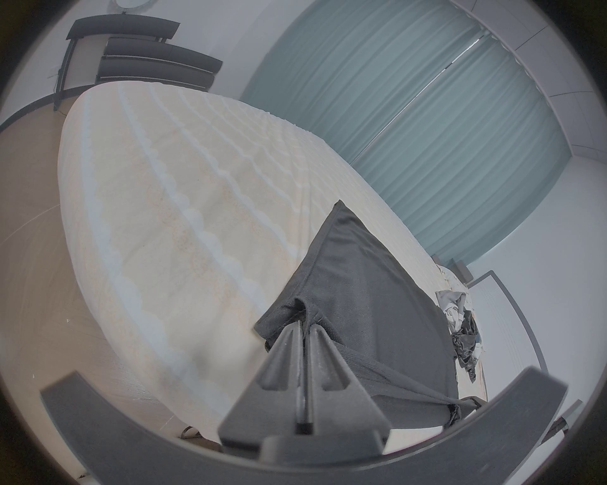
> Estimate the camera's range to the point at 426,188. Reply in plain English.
The z-distance from the camera to the point at 426,188 is 128.0 cm.
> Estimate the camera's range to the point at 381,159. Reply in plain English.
The z-distance from the camera to the point at 381,159 is 134.1 cm.
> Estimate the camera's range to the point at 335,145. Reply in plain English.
The z-distance from the camera to the point at 335,145 is 145.3 cm.
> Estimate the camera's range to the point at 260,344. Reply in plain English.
The z-distance from the camera to the point at 260,344 is 10.9 cm.
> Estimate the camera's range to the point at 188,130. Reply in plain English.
The z-distance from the camera to the point at 188,130 is 20.0 cm.
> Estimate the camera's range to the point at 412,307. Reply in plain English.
The z-distance from the camera to the point at 412,307 is 30.0 cm.
